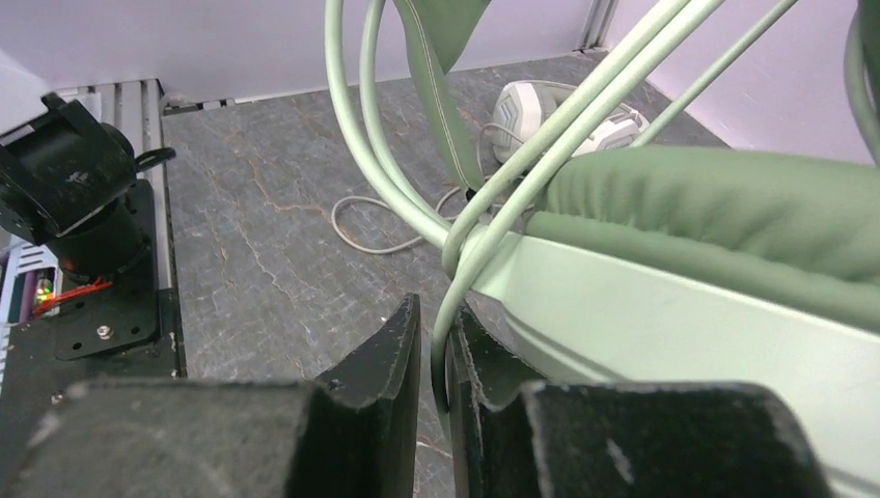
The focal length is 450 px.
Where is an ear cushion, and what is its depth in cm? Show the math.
Pixel: (752, 222)
Opposite edges: (702, 280), (738, 152)
Size in the image = √((738 - 702)² + (280 - 152)²) = 133 px
True size ≈ 1.9 cm
Depth = focal length · true size / size in the image = 450 · 1.9 / 133 = 6.4 cm
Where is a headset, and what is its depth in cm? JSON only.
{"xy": [532, 98], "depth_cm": 47.3}
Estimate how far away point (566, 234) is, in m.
0.084
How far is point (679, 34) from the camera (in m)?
0.077
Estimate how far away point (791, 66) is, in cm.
55.5
